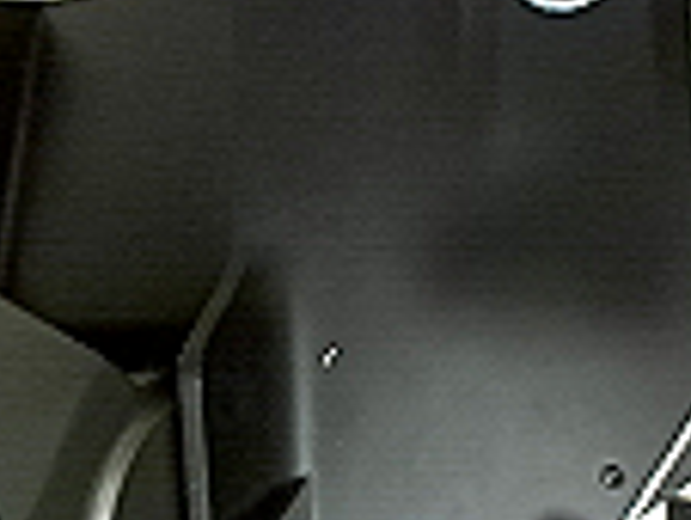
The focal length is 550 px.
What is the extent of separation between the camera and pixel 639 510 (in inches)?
8.60

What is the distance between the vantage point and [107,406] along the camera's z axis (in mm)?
233

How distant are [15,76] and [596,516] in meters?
0.437

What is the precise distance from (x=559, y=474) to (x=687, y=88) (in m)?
0.176

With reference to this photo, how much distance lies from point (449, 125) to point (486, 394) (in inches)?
4.96

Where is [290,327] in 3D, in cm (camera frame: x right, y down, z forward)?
(-2.6, 3.3, 27.2)

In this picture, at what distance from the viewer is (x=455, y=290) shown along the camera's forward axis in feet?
0.824

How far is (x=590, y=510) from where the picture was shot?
22.5 centimetres

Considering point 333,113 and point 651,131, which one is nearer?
point 651,131

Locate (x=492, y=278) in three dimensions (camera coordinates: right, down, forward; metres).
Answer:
(0.067, 0.008, 0.247)

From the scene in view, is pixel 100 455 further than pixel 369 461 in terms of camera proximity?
No

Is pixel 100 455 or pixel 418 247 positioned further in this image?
pixel 418 247

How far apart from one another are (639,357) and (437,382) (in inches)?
3.49

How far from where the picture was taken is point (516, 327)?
9.52 inches

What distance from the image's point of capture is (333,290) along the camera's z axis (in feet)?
0.879

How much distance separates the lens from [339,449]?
0.262m

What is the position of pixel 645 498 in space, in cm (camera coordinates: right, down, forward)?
(12.5, 10.0, 21.7)

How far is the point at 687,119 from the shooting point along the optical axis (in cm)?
22.3

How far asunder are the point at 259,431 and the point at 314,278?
0.252 ft

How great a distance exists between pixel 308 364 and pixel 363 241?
0.213ft

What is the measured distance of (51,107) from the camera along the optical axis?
391 mm
